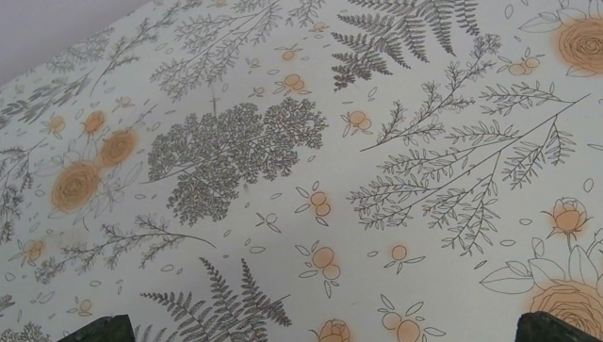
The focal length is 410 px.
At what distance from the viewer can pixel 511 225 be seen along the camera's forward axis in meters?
0.213

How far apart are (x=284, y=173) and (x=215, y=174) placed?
0.048m

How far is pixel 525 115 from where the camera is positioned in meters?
0.239

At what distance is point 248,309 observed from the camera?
22.9 centimetres

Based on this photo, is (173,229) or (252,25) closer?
(173,229)

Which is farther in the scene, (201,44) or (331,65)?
(201,44)

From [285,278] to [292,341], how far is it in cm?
3.5

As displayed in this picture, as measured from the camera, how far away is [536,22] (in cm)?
26.7

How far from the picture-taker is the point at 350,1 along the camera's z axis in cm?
31.8

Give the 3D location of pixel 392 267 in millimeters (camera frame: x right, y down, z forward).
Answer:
(50, 53, 220)

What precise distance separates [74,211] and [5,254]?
0.058m

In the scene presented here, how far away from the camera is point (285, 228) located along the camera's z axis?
24.6 cm

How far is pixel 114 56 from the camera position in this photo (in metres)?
0.359

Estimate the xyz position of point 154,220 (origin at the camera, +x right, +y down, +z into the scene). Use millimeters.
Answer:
(-98, 33, 273)

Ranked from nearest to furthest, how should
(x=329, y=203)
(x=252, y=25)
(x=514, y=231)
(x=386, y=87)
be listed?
(x=514, y=231) < (x=329, y=203) < (x=386, y=87) < (x=252, y=25)

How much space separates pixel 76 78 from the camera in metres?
0.358

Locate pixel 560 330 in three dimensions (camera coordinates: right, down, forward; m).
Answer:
(0.050, 0.031, 0.075)

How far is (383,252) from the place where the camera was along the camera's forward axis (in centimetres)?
22.5

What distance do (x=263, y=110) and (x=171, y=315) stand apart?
147mm

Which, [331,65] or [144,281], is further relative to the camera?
[331,65]

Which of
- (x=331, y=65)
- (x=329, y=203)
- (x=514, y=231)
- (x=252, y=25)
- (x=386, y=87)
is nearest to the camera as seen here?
(x=514, y=231)

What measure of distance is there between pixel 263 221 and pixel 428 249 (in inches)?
3.90
